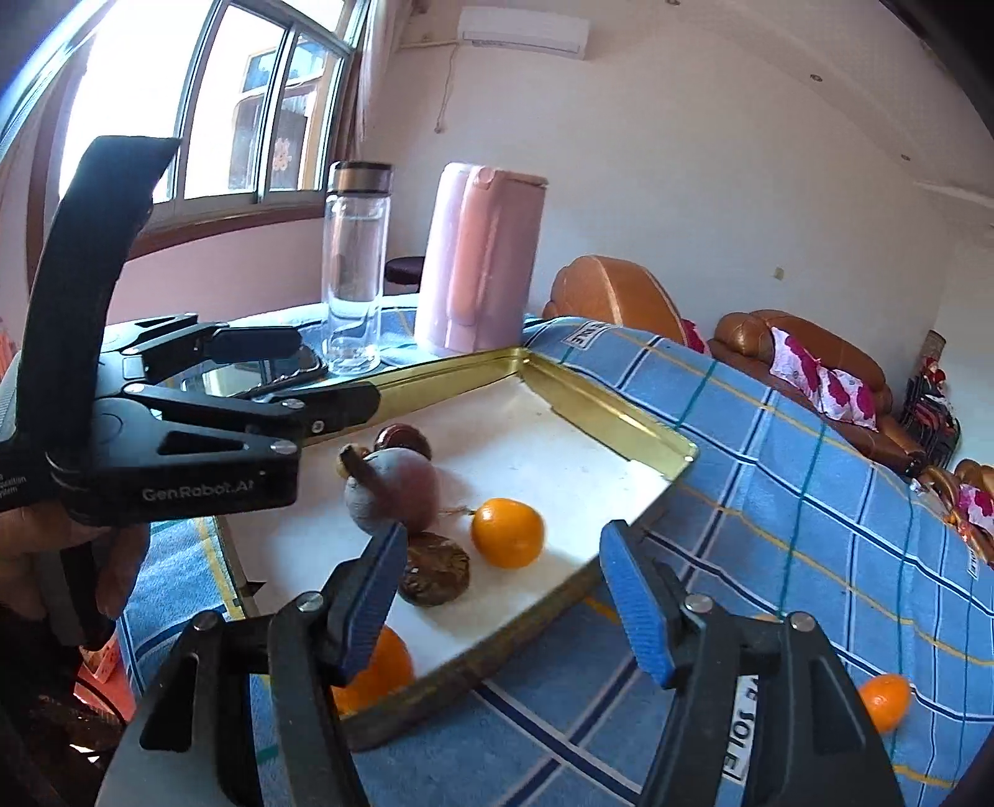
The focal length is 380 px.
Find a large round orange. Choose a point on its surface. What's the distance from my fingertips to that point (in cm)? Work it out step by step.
Where the fingertips would meet: at (504, 532), depth ≈ 12.9 cm
Large round orange: at (509, 531), depth ≈ 18.6 cm
Forward = object depth - fingertip depth = 18.6 - 12.9 = 5.7 cm
Right of the fingertips ≈ 0.3 cm
Down from the fingertips ≈ 1.5 cm
Straight-line distance = √(forward² + right² + down²) = √(5.7² + 0.3² + 1.5²) = 5.9 cm
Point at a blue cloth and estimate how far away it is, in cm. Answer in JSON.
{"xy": [778, 522], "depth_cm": 26.3}
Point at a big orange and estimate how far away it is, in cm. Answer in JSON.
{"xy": [388, 673], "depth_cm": 11.2}
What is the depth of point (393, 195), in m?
2.096
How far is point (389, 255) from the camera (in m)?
2.321
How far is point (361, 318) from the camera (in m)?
0.353
